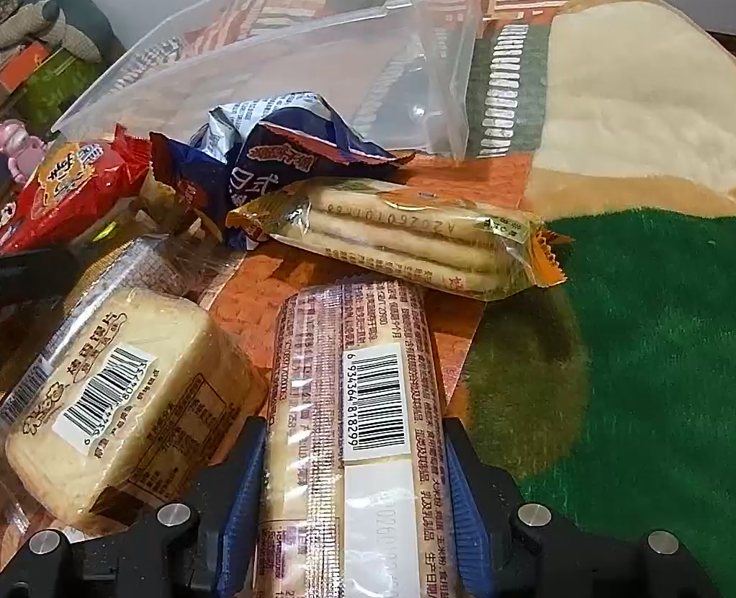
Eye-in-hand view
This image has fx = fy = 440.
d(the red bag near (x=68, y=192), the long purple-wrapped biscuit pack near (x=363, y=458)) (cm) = 16.1
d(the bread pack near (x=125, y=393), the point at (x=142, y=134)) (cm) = 16.7
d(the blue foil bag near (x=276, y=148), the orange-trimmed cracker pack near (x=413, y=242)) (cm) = 5.8
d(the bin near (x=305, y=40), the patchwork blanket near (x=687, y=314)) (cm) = 16.9
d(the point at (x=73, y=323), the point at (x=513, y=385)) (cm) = 15.5
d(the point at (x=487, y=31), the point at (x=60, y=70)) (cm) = 168.2
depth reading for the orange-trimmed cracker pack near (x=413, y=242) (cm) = 13.3
